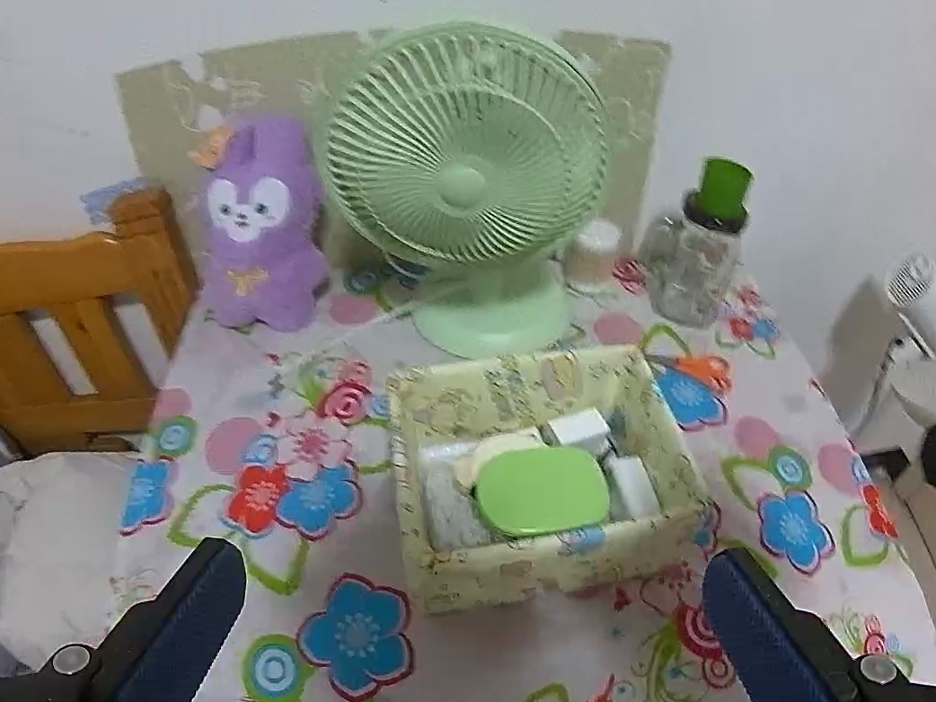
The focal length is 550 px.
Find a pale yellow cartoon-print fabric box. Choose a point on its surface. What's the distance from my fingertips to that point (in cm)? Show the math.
Where the fingertips would meet: pixel (469, 529), depth ≈ 13.1 cm
Pale yellow cartoon-print fabric box: pixel (471, 399), depth ≈ 42.8 cm
Ahead = object depth − fingertip depth = 42.8 − 13.1 = 29.7 cm
Right of the fingertips ≈ 0.1 cm
Down from the fingertips ≈ -2.4 cm
Total distance = √(ahead² + right² + down²) = √(29.7² + 0.1² + (-2.4)²) = 29.8 cm
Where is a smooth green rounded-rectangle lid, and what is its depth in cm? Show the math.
Pixel: (545, 488)
Edge pixels: (477, 500), (605, 481)
Span in the image = √((605 − 477)² + (500 − 481)²) = 129 px
Real span ≈ 9.3 cm
Depth = focal length × real span ÷ span in the image = 550 × 9.3 ÷ 129 = 39.7 cm
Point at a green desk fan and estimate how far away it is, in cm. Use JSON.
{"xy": [465, 152], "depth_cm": 34.5}
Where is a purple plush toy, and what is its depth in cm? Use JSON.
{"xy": [266, 265], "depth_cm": 52.2}
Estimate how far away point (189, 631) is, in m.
0.083
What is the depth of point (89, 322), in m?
0.621
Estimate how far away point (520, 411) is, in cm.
44.6
